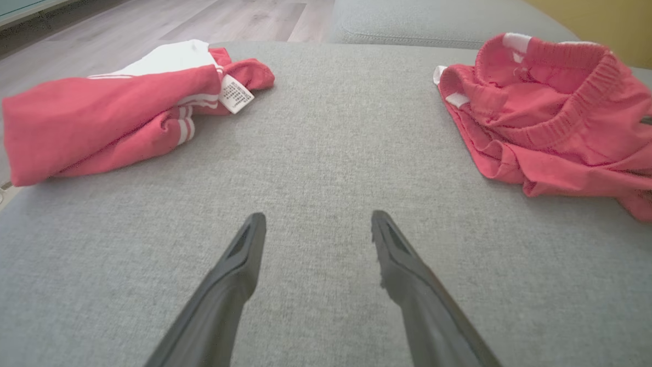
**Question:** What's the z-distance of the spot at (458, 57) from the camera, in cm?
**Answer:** 34

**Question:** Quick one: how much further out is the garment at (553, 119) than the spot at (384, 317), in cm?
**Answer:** 4

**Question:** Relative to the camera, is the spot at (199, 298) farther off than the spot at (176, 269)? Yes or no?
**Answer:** no

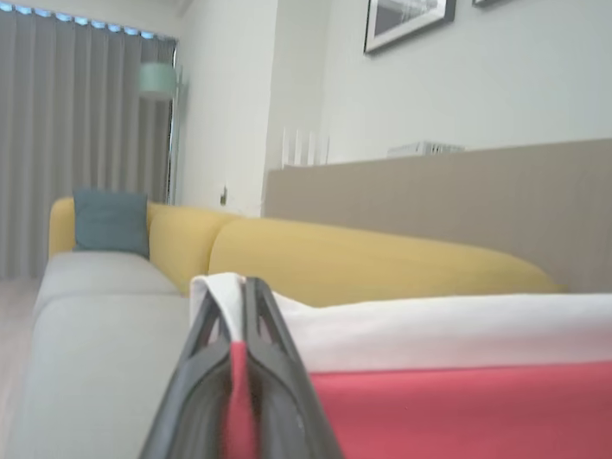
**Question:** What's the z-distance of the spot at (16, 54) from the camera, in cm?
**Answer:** 292

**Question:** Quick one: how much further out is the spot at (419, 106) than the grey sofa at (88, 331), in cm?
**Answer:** 56

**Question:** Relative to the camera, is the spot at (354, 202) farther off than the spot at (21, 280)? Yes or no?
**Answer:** no

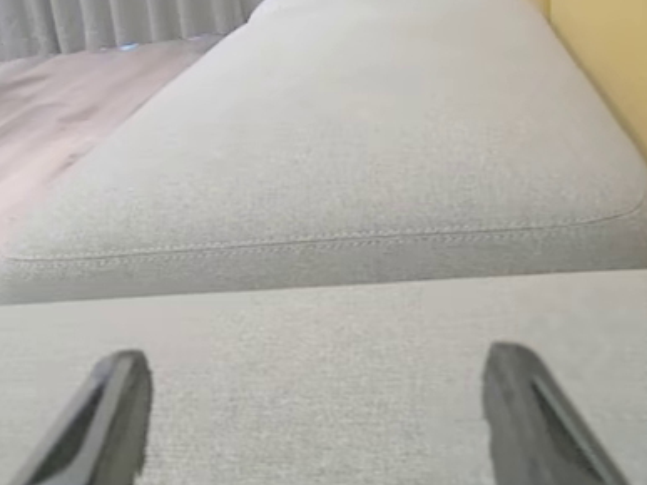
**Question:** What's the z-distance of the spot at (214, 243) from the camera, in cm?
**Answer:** 62

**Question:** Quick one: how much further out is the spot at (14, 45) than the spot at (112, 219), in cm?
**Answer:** 321

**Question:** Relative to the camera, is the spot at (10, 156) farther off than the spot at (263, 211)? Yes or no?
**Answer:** yes

